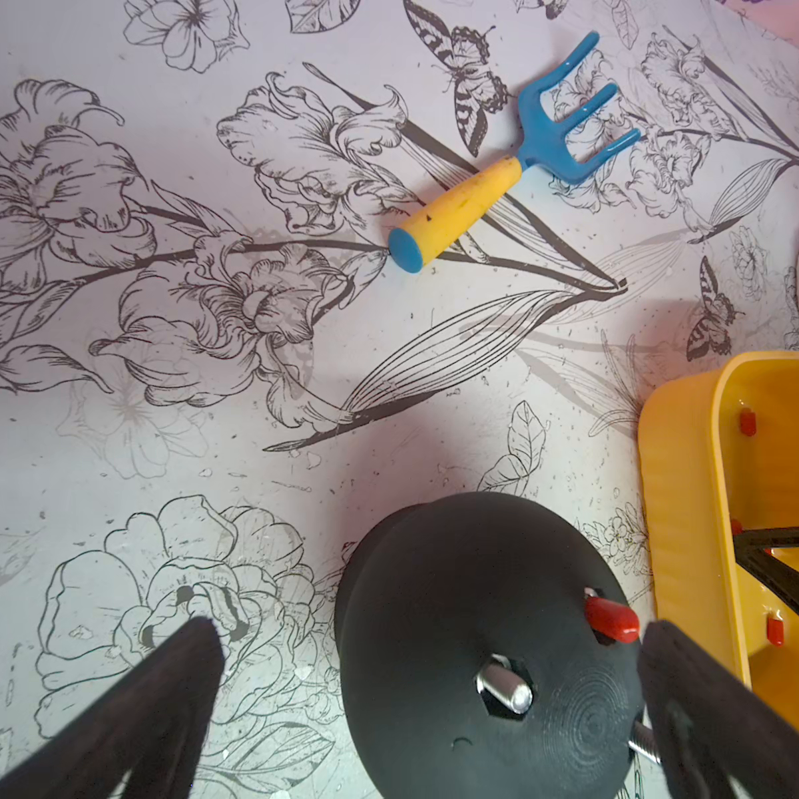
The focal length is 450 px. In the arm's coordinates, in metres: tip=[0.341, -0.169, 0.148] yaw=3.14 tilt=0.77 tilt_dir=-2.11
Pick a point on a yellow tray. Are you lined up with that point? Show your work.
Yellow tray: pixel (776, 478)
Where the gripper would land if it went straight down: (307, 550)
Error right in the image ≈ 0.370 m
Error up in the image ≈ 0.030 m
Image right, in the arm's axes = (cos(yaw), sin(yaw)) = (cos(3.14), sin(3.14)) = (-1.000, 0.002)
Image up, in the arm's axes = (-sin(yaw), cos(yaw)) = (-0.002, -1.000)
Move = error right · image right + error up · image up = 0.370 · (-1.000, 0.002) + 0.030 · (-0.002, -1.000) = (-0.370, -0.029) m
New position = tip + move = (0.341, -0.169) + (-0.370, -0.029) = (-0.029, -0.198) m
Length of the move = √((-0.370)² + (-0.029)²) = 0.371 m
Lined up (within 0.02 m)? 0.371 ≥ 0.02, so no
